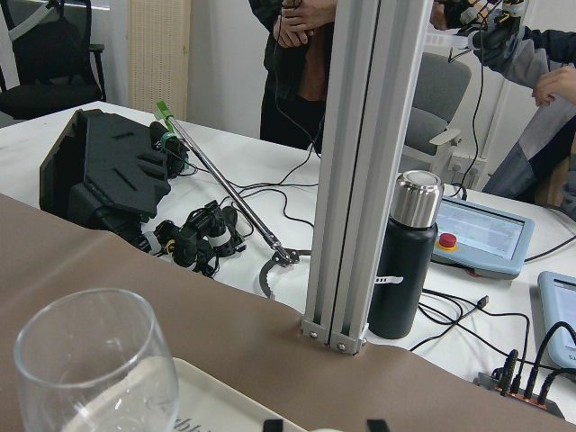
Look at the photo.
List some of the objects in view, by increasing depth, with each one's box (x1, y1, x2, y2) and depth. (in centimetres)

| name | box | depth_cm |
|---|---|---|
| clear drinking glass | [14, 289, 178, 432] | 21.9 |
| cream rectangular tray | [174, 358, 305, 432] | 38.5 |
| black thermos bottle | [368, 170, 444, 338] | 51.8 |
| black plastic device | [40, 110, 170, 243] | 69.5 |
| silver reacher grabber tool | [157, 101, 298, 266] | 72.5 |
| gray office chair | [402, 52, 472, 177] | 193.7 |

